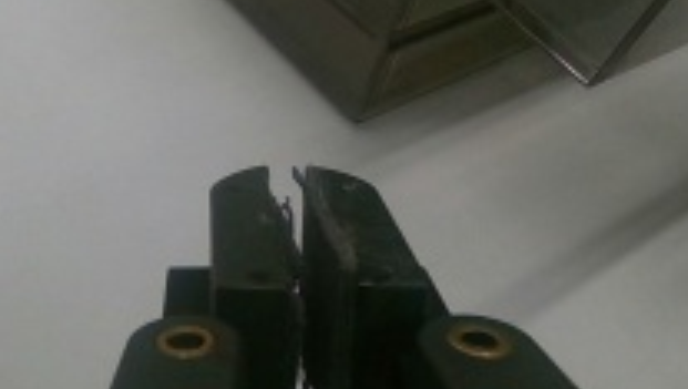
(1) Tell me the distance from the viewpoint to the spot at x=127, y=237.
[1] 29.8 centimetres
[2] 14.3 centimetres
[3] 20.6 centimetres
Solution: [3] 20.6 centimetres
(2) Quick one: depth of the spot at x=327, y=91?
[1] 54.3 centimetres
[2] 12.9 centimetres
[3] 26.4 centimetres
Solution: [3] 26.4 centimetres
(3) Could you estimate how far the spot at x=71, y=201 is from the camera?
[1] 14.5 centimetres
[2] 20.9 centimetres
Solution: [2] 20.9 centimetres
